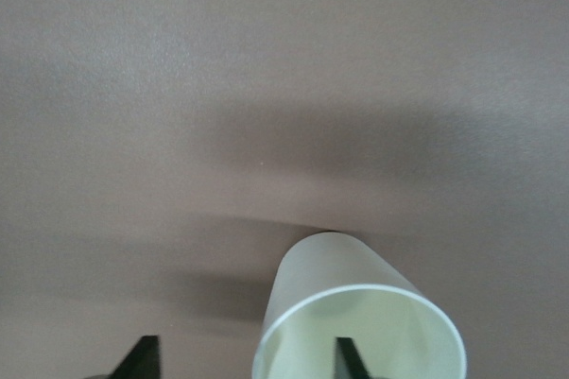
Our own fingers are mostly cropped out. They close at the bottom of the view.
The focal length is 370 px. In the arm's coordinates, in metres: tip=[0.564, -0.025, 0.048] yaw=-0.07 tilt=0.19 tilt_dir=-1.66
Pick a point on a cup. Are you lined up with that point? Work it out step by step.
Cup: at (335, 288)
Spot straight below the gripper: (252, 305)
Offset right in the image ≈ 0.034 m
Offset up in the image ≈ 0.049 m
Image right, in the arm's axes = (cos(yaw), sin(yaw)) = (cos(-0.07), sin(-0.07)) = (0.998, -0.070)
Image up, in the arm's axes = (-sin(yaw), cos(yaw)) = (0.070, 0.998)
Move = offset right · image right + offset up · image up = 0.034 · (0.998, -0.070) + 0.049 · (0.070, 0.998) = (0.037, 0.047) m
Goal = tip + move = (0.564, -0.025) + (0.037, 0.047) = (0.601, 0.022) m
Length of the move = √(0.037² + 0.047²) = 0.060 m
Lined up (within 0.02 m)? 0.060 ≥ 0.02, so no
